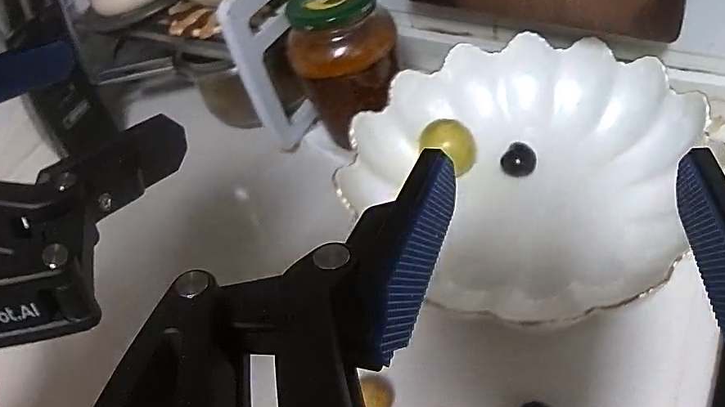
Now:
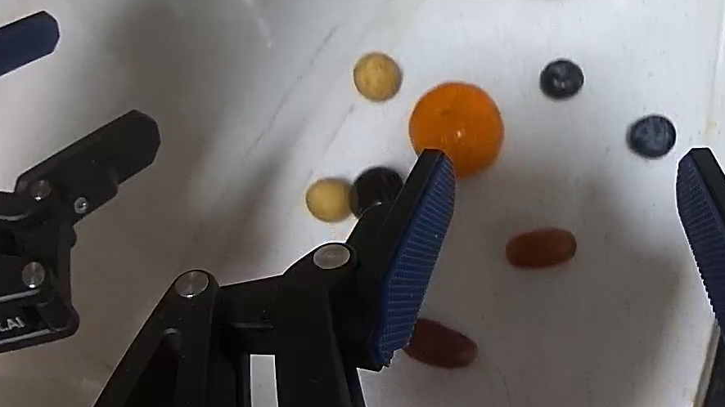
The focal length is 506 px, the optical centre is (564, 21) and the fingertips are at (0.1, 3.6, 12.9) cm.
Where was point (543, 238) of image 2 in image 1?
out of view
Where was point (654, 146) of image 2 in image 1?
out of view
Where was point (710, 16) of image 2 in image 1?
[674, 357]
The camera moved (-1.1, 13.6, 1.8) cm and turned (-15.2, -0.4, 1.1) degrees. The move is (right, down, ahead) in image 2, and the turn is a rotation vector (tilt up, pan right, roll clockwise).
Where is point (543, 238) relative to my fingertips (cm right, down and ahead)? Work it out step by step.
Same point in image 1: out of view, so can't triangulate
Depth ≈ 19.7 cm
Right of the camera ≈ -0.9 cm
Down from the camera ≈ 9.1 cm
From the fingertips = (right, down, depth) − fingertips = (-0.9, 9.1, 19.7) − (0.1, 3.6, 12.9) = (-1.0, 5.5, 6.8) cm
Between the fingers? no
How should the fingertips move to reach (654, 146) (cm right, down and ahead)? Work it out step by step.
Same point in image 1: out of view, so can't triangulate
Depth ≈ 23.0 cm
Right of the camera ≈ 4.2 cm
Down from the camera ≈ 5.9 cm
From the fingertips = (right, down, depth) − fingertips = (4.2, 5.9, 23.0) − (0.1, 3.6, 12.9) = (4.1, 2.3, 10.1) cm
Between the fingers? no
